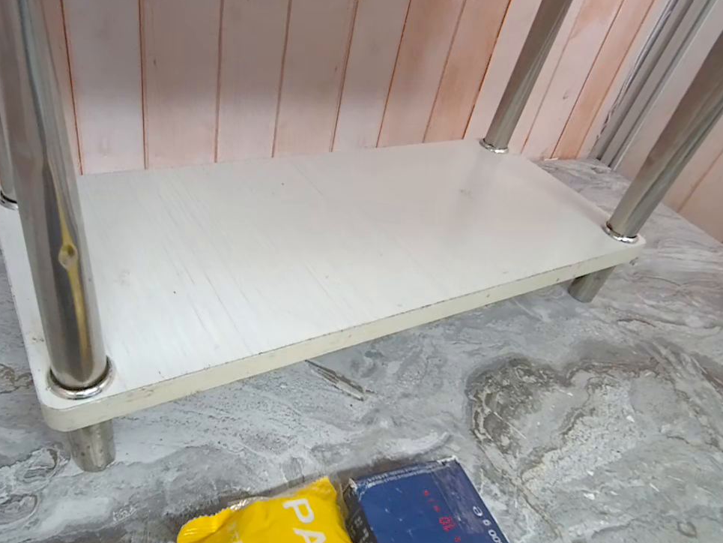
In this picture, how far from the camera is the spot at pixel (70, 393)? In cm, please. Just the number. 21
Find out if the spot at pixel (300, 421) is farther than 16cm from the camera Yep.
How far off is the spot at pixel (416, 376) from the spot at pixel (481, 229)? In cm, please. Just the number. 13
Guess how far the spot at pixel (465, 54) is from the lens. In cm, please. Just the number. 68
